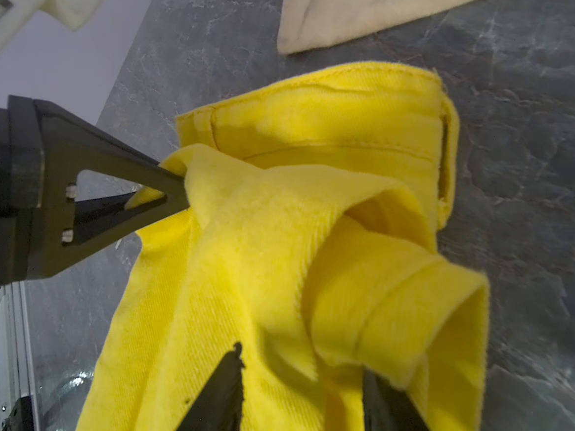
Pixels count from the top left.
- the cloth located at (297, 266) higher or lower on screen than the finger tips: higher
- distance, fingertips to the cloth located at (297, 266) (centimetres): 3
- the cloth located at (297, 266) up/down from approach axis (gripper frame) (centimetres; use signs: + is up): 3
